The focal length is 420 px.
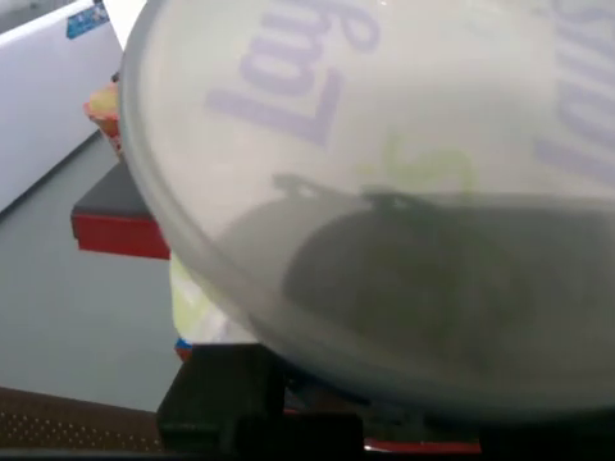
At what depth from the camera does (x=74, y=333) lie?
1286 millimetres

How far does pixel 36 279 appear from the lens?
1.444 m

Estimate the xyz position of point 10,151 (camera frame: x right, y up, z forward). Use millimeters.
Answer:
(-1094, 292, 1656)

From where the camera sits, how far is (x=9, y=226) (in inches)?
63.39

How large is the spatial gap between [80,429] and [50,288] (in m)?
1.247

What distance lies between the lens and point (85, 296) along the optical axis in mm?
1381

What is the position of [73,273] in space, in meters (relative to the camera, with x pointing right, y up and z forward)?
(-0.766, -0.142, 1.458)

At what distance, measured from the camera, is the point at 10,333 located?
51.21 inches

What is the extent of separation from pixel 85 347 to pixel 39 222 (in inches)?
24.40

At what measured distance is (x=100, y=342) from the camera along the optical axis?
4.124 ft

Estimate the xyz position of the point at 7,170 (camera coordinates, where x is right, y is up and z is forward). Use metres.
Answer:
(-1.108, 0.220, 1.657)

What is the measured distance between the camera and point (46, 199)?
66.60 inches

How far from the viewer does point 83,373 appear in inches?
47.01

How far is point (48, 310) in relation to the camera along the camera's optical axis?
1351 mm
